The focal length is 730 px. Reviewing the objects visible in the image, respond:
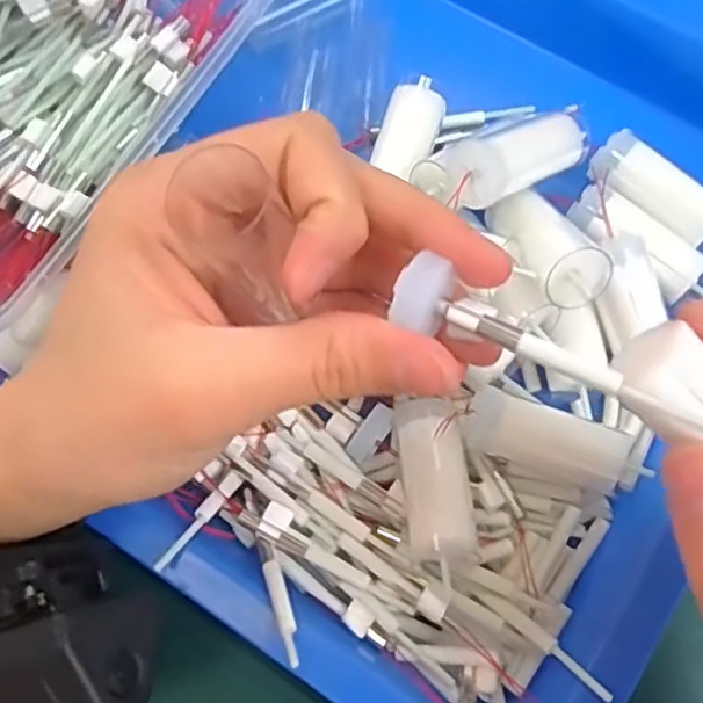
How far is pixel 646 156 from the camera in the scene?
259mm

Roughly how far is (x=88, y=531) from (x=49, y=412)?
0.075 m

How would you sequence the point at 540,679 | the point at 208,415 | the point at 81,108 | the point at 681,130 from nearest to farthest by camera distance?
the point at 208,415
the point at 540,679
the point at 81,108
the point at 681,130

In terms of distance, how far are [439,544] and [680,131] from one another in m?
0.193

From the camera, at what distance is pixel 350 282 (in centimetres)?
17.5

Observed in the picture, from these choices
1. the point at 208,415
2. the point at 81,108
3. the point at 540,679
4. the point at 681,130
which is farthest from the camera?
the point at 681,130

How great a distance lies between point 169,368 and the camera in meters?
0.152

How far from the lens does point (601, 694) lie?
7.93 inches

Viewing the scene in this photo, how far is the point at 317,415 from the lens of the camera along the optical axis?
0.246 meters

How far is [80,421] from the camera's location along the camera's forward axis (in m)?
0.156

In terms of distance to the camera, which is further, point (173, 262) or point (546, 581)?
point (546, 581)

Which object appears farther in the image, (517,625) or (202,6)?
(202,6)

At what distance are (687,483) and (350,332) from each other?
0.074 meters

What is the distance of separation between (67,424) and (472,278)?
0.092 meters

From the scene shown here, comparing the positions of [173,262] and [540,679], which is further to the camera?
[540,679]

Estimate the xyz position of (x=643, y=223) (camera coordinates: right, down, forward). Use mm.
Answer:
(101, -44, 254)

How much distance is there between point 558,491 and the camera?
240 millimetres

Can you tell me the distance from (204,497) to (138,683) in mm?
59

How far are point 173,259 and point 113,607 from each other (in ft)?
0.312

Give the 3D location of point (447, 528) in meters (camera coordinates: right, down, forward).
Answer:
(0.028, 0.052, 0.216)

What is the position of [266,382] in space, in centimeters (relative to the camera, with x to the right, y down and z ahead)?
(-1.8, 0.6, 15.5)

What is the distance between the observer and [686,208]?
257 millimetres

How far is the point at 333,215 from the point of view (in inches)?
5.94
